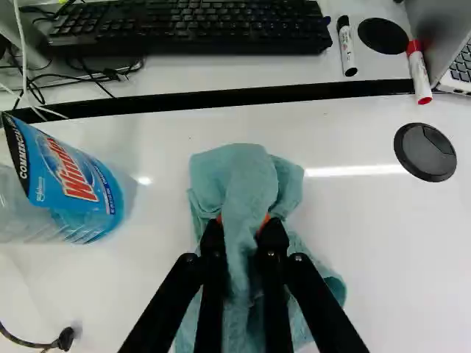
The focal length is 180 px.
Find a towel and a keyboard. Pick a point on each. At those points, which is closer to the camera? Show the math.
Towel: at (239, 182), depth ≈ 13.4 cm
Keyboard: at (126, 27), depth ≈ 25.6 cm
Depths: 13.4 < 25.6
Closer: towel
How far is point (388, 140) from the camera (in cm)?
24.4
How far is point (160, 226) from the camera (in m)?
0.214
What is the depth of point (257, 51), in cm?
26.7
